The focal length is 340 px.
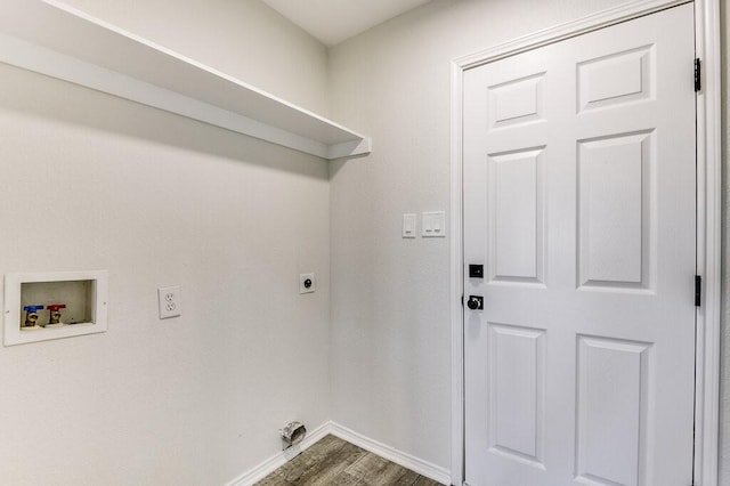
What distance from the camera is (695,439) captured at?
3.93 feet

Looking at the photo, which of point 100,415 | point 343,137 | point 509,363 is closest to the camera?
point 100,415

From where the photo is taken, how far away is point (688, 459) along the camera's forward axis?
121cm

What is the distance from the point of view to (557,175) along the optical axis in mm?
1436

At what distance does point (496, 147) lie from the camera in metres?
1.58

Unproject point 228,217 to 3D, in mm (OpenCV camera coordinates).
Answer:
(-645, -122, 1631)

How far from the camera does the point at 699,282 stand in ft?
3.89

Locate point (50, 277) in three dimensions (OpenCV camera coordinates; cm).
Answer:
(-102, 11, 112)

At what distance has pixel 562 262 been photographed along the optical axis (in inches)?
56.1

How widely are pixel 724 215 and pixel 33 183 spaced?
227 centimetres

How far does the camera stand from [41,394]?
110 centimetres

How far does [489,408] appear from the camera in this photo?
1607mm

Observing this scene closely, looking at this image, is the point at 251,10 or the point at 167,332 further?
the point at 251,10

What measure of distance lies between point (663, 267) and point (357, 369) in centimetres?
153

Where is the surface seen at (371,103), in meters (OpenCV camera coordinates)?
(0.04, -0.81, 2.00)

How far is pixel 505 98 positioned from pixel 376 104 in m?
0.72

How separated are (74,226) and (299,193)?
1.05 meters

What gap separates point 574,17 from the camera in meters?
1.40

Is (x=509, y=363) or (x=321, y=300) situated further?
(x=321, y=300)

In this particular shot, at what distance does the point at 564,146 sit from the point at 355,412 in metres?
1.78

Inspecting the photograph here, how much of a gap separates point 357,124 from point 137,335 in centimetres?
153

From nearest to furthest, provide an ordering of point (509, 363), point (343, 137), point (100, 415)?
point (100, 415), point (509, 363), point (343, 137)

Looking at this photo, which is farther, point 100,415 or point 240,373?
point 240,373
